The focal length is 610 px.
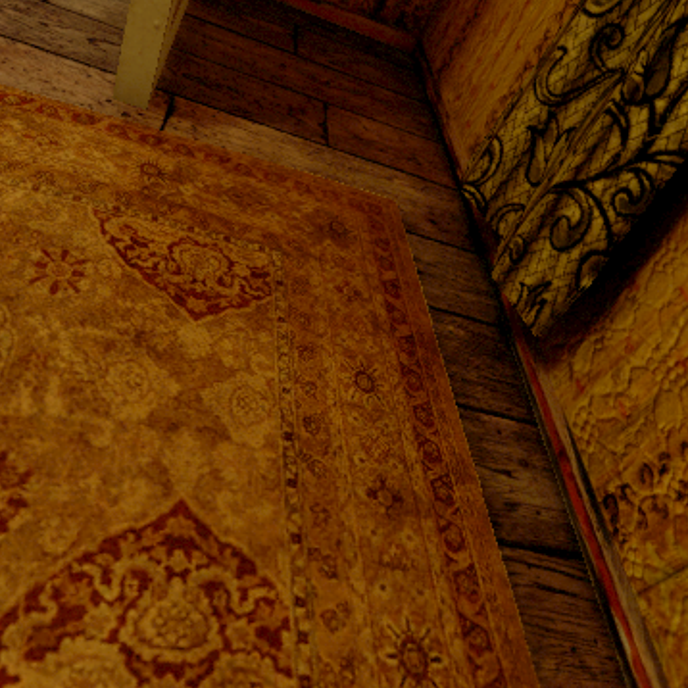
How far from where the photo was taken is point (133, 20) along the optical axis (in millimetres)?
1065

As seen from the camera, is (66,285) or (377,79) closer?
(66,285)

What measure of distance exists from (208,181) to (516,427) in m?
0.72

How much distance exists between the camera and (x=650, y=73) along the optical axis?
0.84 metres

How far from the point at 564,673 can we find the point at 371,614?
0.88ft

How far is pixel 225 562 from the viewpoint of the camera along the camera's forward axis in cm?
71

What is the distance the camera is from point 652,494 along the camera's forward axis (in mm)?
876

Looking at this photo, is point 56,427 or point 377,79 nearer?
point 56,427

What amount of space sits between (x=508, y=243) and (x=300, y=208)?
1.34 feet

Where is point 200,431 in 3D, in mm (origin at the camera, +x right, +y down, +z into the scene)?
(-189, 109, 803)

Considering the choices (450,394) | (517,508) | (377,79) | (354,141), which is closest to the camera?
(517,508)

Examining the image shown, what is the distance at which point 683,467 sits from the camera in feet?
2.76

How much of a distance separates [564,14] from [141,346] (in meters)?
1.15

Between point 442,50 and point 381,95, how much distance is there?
28 centimetres

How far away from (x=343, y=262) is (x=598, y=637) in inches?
27.3

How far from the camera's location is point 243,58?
1603mm

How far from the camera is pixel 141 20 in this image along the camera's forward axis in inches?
42.0

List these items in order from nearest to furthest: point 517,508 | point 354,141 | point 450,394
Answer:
point 517,508 < point 450,394 < point 354,141

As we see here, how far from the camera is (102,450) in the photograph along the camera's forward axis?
0.73 metres

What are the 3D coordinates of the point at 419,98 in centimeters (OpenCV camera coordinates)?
(24, -79, 192)

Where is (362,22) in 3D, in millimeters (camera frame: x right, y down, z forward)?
(61, -1147, 2080)

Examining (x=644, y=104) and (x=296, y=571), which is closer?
(x=296, y=571)

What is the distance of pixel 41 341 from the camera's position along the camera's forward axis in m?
0.78
